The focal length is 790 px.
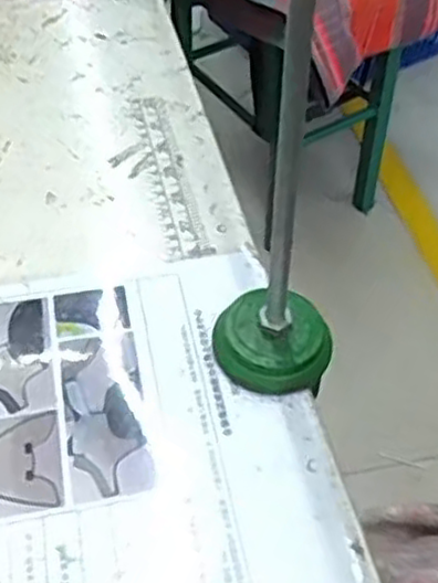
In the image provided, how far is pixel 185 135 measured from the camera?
53.1 centimetres

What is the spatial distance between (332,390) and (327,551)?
85.6 centimetres

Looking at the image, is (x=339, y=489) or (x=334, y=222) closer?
(x=339, y=489)

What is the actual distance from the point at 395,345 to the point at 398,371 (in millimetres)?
56

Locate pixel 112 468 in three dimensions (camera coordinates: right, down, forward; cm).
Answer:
(-5.0, 8.2, 38.0)

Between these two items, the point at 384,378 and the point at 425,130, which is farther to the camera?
the point at 425,130

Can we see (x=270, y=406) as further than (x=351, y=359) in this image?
No

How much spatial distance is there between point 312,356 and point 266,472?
0.06 m

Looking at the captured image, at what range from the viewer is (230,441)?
389 millimetres

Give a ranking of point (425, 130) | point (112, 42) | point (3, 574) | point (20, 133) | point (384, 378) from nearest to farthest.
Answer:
point (3, 574) → point (20, 133) → point (112, 42) → point (384, 378) → point (425, 130)

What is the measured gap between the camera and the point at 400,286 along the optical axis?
137.5 cm

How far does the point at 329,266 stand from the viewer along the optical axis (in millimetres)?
1362

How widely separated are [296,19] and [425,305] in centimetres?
113.5

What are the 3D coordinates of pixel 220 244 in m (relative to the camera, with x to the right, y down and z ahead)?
(0.001, -0.028, 0.469)

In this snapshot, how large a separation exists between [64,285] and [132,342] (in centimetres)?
5.6

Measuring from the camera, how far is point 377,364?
1.26 meters

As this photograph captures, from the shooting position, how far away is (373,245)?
141.4cm

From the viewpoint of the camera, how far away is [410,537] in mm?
537

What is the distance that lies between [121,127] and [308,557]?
311mm

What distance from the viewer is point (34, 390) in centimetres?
40.3

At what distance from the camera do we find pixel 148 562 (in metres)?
0.35

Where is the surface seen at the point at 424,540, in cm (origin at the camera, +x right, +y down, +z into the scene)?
(13.2, 15.9, 53.0)

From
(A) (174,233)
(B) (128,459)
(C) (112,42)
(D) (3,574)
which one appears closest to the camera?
(D) (3,574)
